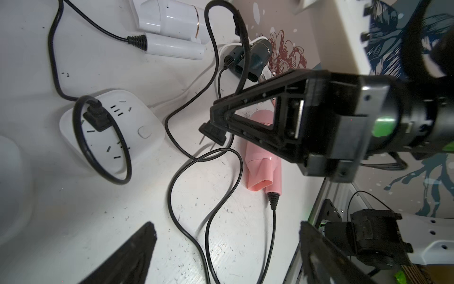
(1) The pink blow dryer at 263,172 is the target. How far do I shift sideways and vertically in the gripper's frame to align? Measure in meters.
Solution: 0.067 m to the right and 0.090 m down
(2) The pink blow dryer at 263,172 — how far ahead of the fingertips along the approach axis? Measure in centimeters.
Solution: 16.5 cm
